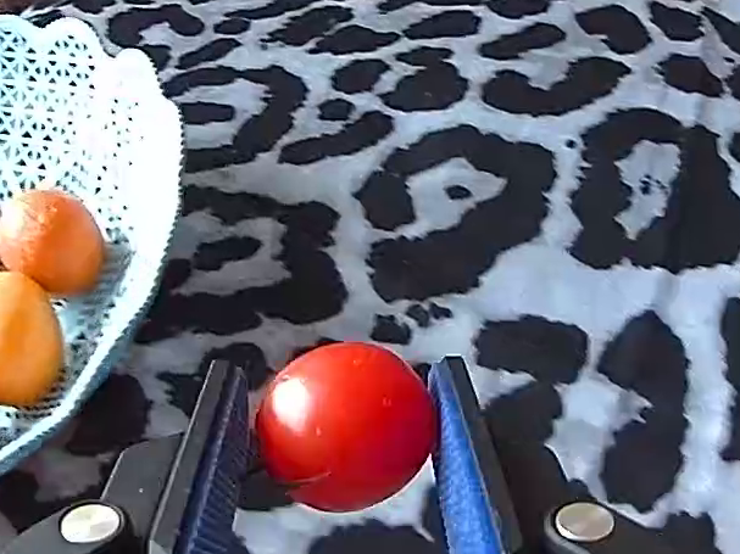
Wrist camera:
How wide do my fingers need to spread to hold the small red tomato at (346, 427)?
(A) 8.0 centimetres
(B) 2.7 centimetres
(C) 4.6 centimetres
B
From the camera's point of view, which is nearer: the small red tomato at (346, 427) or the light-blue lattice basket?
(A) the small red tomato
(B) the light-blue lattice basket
A
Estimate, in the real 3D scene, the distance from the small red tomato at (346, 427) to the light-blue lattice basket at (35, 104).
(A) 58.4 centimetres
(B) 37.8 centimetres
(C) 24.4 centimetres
C
